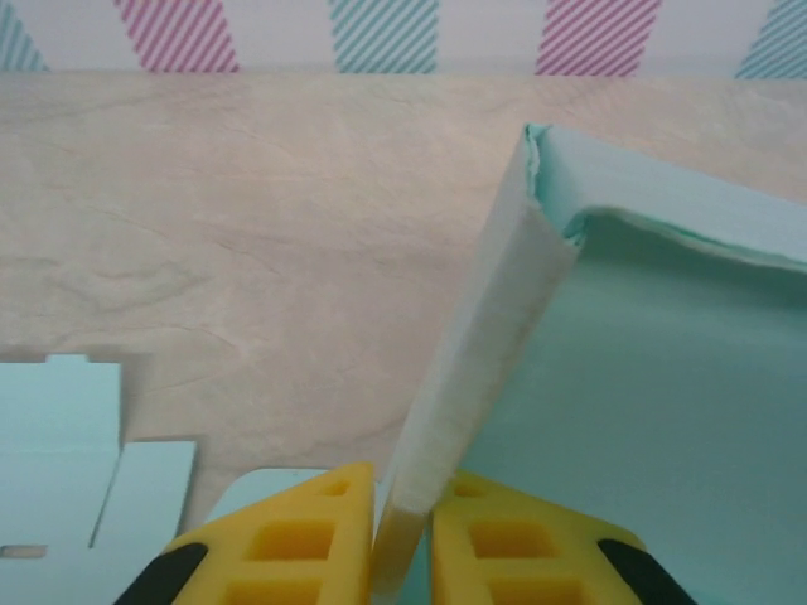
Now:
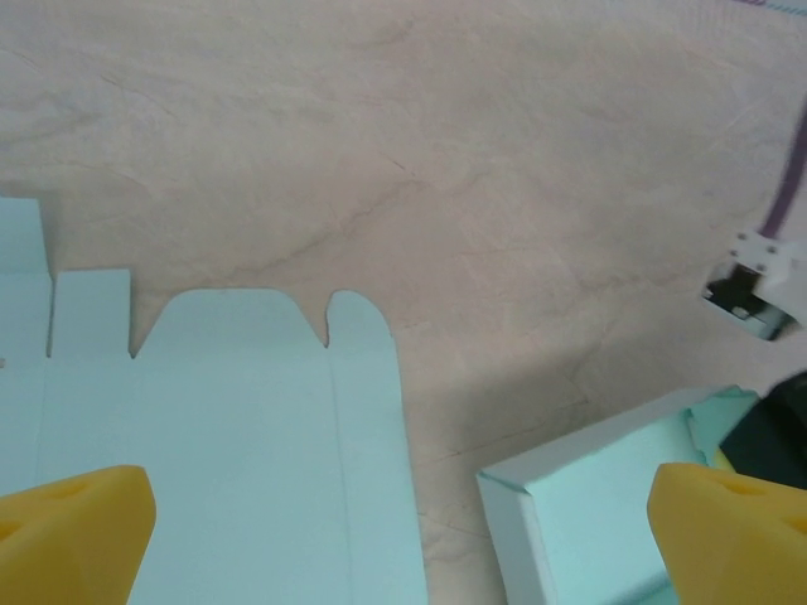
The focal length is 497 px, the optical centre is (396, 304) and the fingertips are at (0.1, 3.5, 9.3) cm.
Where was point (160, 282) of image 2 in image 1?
[229, 458]
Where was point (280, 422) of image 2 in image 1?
out of view
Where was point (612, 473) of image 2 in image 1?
out of view
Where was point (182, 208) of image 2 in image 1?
[268, 369]
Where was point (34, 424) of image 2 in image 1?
out of view
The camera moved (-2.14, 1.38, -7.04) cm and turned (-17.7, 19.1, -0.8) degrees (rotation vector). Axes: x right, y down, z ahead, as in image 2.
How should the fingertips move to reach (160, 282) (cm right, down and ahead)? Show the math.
Match in image 1: (229, 458)
Lens distortion: small
With the camera's turn undone = (229, 458) rotated by (17.7, -19.1, 0.8) degrees = (25, 308)
Disparity in x = 25 − 160 = -135 px
Pixels from centre = 25 − 396 = -371 px
Depth = (focal length × move right − pixels from centre × move ahead) ÷ disparity = (497 × (-2.14) − (-371) × (-7.04)) ÷ (-135) = (-1063.58 − 2611.84) ÷ (-135) = -3675.42 ÷ (-135) = 27.2 cm
Right of the camera = (x − centre x) × depth ÷ focal length = (160 − 396) × 27.2 ÷ 497 = -12.9 cm
Down from the camera = (y − centre y) × depth ÷ focal length = (282 − 304) × 27.2 ÷ 497 = -1.2 cm
Offset = (right, down, depth) − fingertips = (-12.9, -1.2, 27.2) − (0.1, 3.5, 9.3) = (-13.0, -4.7, 17.9) cm
Between the fingers? no
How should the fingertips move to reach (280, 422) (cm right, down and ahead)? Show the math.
Match in image 1: out of view, so can't triangulate
Estimated depth ≈ 26.5 cm
Right of the camera = (x − centre x) × depth ÷ focal length = (280 − 396) × 26.5 ÷ 497 = -6.2 cm
Down from the camera = (y − centre y) × depth ÷ focal length = (422 − 304) × 26.5 ÷ 497 = 6.3 cm
Offset = (right, down, depth) − fingertips = (-6.2, 6.3, 26.5) − (0.1, 3.5, 9.3) = (-6.3, 2.8, 17.2) cm
Between the fingers? no
